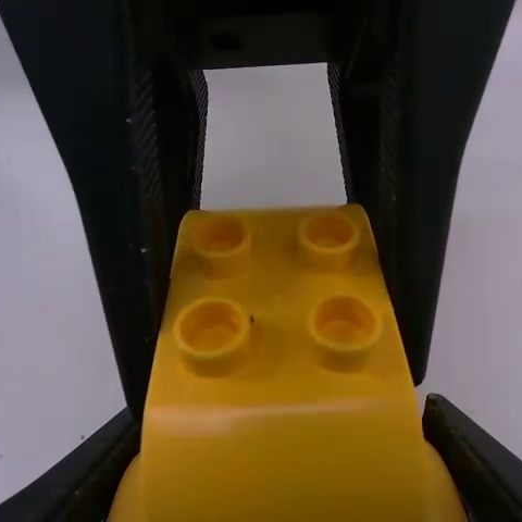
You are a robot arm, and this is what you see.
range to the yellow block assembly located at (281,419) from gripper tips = 1.9 inches
